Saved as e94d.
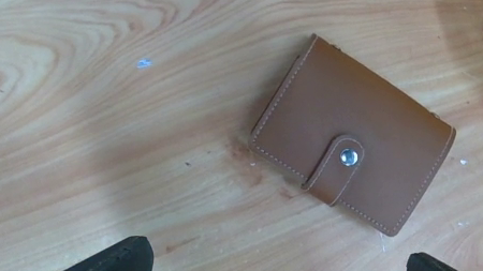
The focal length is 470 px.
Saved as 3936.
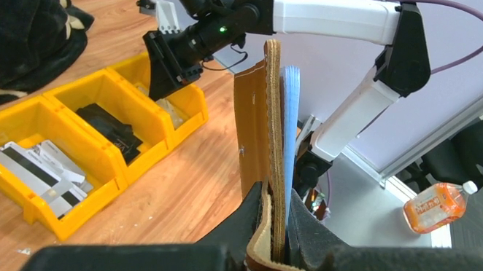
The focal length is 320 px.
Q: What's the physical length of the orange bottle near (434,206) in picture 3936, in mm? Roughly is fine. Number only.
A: 197
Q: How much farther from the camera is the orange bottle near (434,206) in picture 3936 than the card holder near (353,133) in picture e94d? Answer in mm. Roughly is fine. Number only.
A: 578
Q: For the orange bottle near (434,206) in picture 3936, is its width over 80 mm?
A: Yes.
